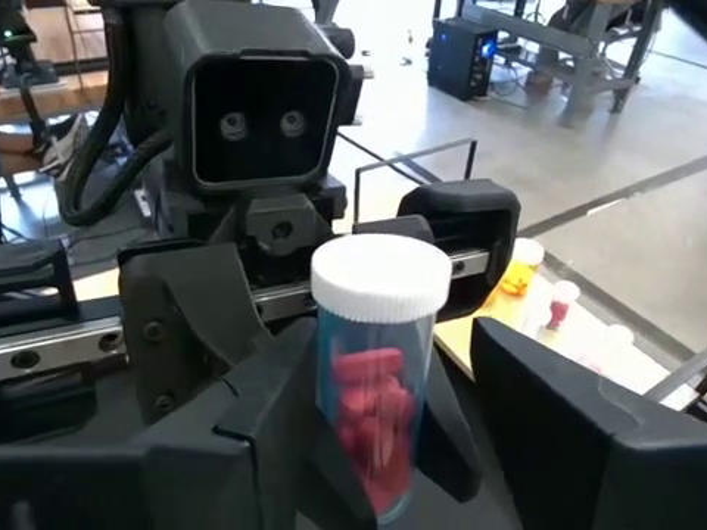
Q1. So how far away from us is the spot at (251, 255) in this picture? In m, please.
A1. About 0.152 metres

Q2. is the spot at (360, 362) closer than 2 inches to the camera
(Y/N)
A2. N

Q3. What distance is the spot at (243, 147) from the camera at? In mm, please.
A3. About 145 millimetres

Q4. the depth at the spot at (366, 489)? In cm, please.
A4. About 10.3 centimetres

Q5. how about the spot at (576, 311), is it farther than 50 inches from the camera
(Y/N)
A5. N

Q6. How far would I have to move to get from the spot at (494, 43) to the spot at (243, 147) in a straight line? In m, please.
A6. About 3.665 metres

